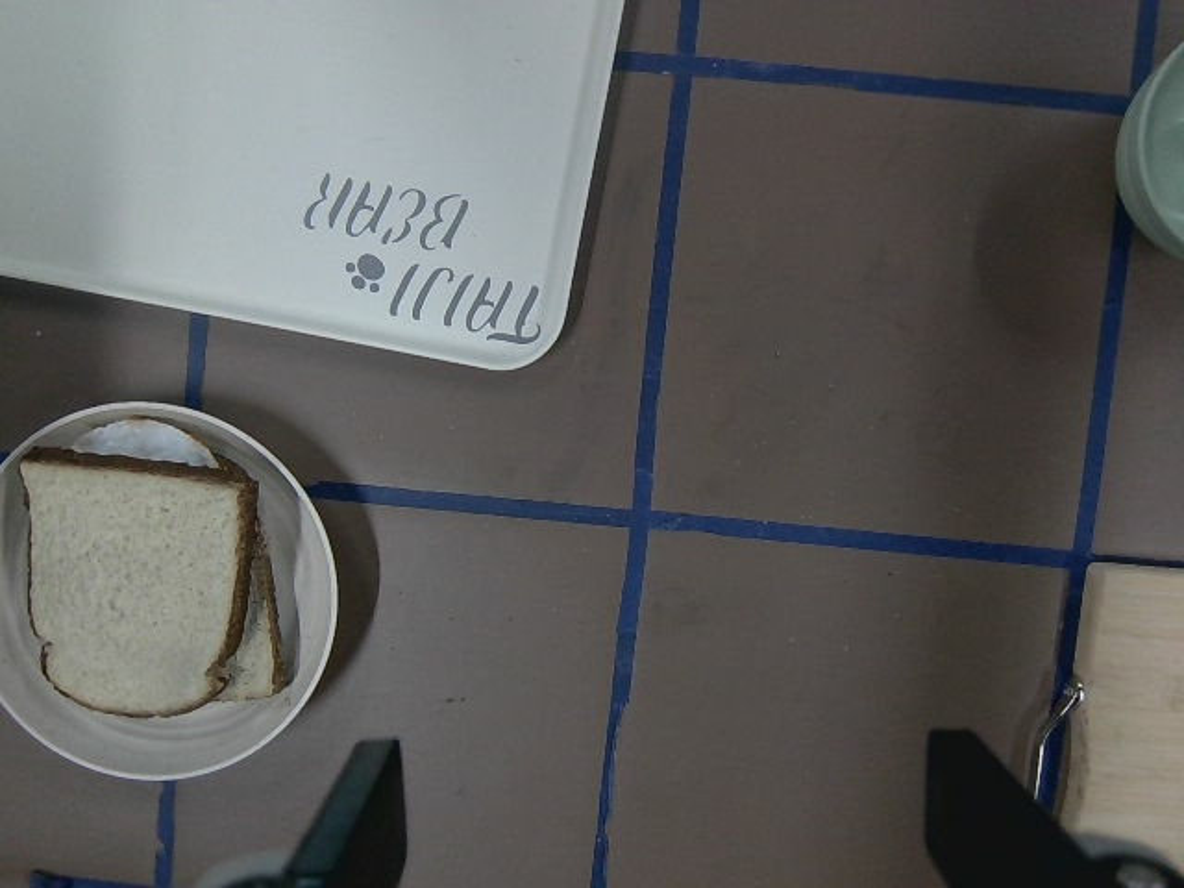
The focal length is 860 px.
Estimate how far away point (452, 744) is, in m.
0.474
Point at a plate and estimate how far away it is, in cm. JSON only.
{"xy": [191, 744], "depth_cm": 46.5}
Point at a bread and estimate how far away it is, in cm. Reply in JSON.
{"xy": [141, 544], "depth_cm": 42.9}
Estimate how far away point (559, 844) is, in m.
0.476
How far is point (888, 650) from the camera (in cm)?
46.5
